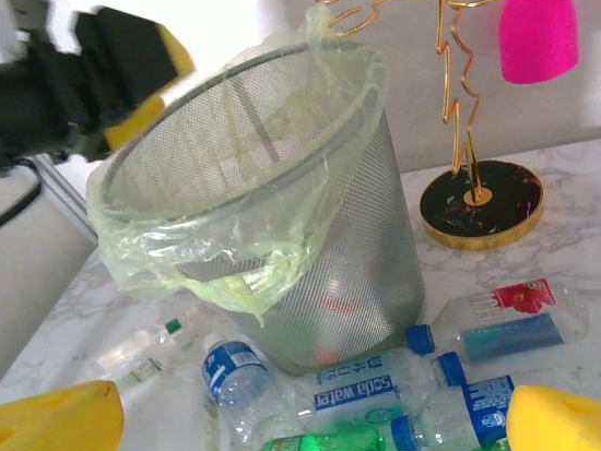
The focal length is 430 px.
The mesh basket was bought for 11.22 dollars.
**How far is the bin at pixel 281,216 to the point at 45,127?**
It's about 6.0 inches.

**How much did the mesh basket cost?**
The mesh basket cost 11.22 dollars.

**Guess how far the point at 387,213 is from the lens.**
The depth is 14.3 inches.

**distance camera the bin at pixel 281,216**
10.9 inches or so.

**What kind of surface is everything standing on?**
Everything is on a white surface with grey, marble-like veining.

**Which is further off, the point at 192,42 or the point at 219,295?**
The point at 192,42, I'd say.

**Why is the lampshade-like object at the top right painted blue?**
It isn't blue; it's bright pink.

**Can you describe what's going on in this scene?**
A tilted metal mesh basket with a pale green plastic liner sits among several plastic bottles lying on a marble-patterned surface. Behind it is a gold wire stand with a round black base and a bright pink piece near the top. A blurry black and yellow gripper reaches in from the left, and yellow fingertips show at the bottom corners.

